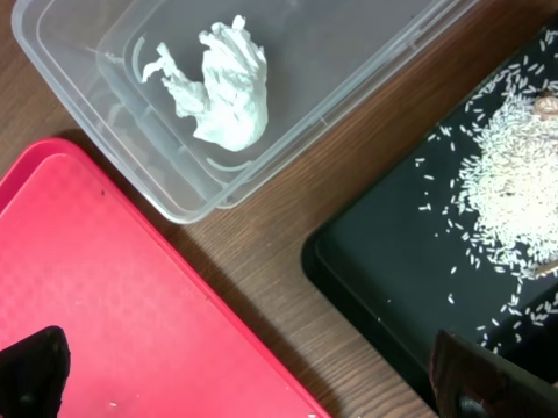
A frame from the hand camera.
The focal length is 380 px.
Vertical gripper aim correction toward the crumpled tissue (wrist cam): up
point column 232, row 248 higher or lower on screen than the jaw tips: higher
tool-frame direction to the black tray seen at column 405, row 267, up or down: down
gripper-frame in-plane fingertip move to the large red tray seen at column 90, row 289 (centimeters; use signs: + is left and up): (15.8, -15.7)
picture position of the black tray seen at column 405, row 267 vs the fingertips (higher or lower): higher
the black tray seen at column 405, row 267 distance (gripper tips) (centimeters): 24.8
